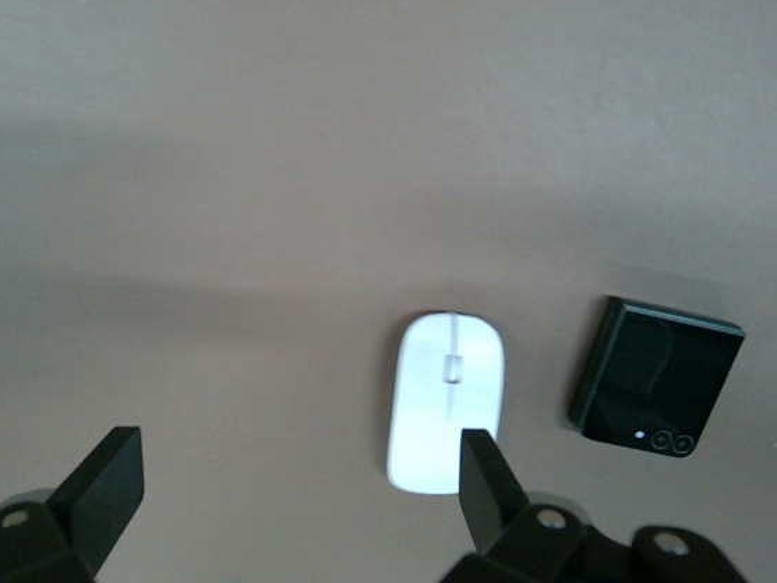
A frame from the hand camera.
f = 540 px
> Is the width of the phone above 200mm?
no
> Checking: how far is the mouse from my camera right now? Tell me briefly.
I'd estimate 288mm.
